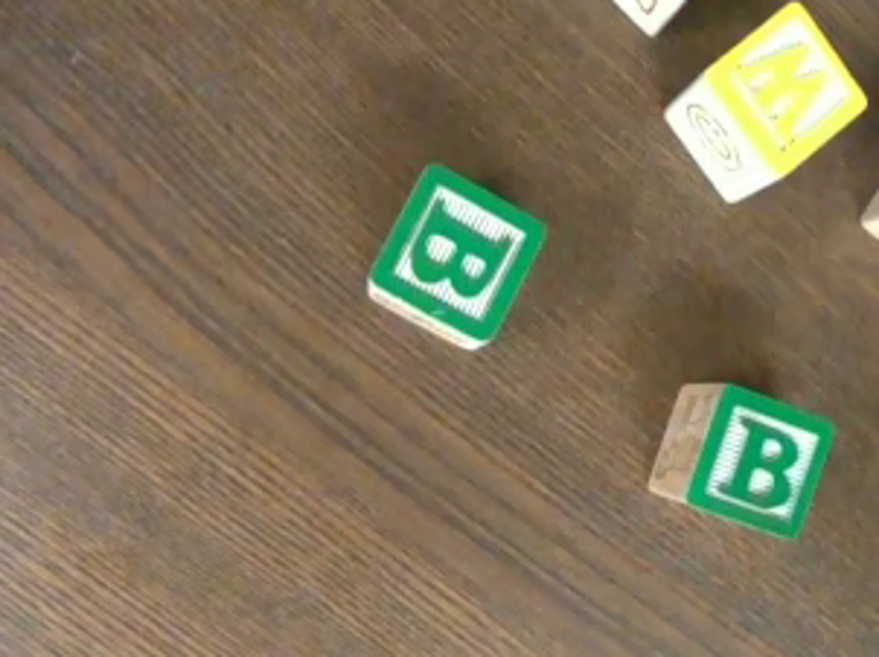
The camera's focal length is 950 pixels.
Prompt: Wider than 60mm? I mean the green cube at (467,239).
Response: no

